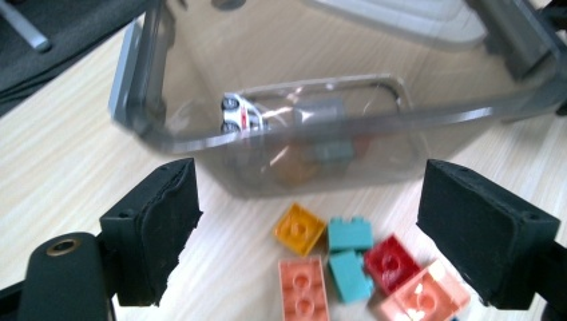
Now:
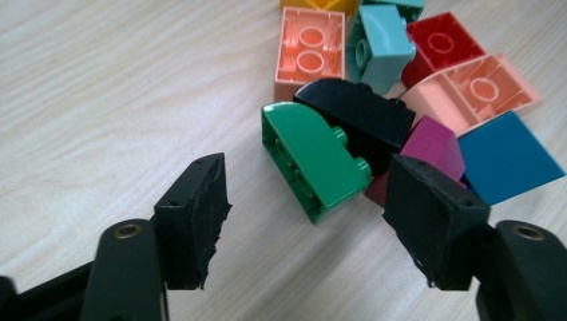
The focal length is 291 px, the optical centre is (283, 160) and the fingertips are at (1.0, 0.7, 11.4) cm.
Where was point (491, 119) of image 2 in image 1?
out of view
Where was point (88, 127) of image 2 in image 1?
out of view
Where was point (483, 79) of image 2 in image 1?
[424, 293]
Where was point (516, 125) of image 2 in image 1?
out of view
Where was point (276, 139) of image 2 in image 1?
out of view
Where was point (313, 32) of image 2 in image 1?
[302, 277]
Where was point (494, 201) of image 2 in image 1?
out of view
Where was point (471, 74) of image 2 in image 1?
[415, 290]
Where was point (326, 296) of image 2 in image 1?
out of view
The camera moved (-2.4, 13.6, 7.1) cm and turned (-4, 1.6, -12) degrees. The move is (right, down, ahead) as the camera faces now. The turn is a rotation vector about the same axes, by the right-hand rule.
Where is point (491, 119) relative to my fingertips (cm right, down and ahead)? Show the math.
In image 1: out of view, so can't triangulate
Depth ≈ 12.5 cm
Right of the camera = (x − centre x) × depth ÷ focal length = (491 − 283) × 12.5 ÷ 291 = 8.9 cm
Down from the camera = (y − centre y) × depth ÷ focal length = (119 − 160) × 12.5 ÷ 291 = -1.8 cm
From the fingertips = (right, down, depth) − fingertips = (8.9, -1.8, 12.5) − (1.0, 0.7, 11.4) = (7.9, -2.5, 1.1) cm
Between the fingers? no
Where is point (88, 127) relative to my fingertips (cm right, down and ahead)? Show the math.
In image 1: out of view, so can't triangulate
Depth ≈ 14.4 cm
Right of the camera = (x − centre x) × depth ÷ focal length = (88 − 283) × 14.4 ÷ 291 = -9.6 cm
Down from the camera = (y − centre y) × depth ÷ focal length = (127 − 160) × 14.4 ÷ 291 = -1.6 cm
From the fingertips = (right, down, depth) − fingertips = (-9.6, -1.6, 14.4) − (1.0, 0.7, 11.4) = (-10.6, -2.3, 3.0) cm
Between the fingers? no
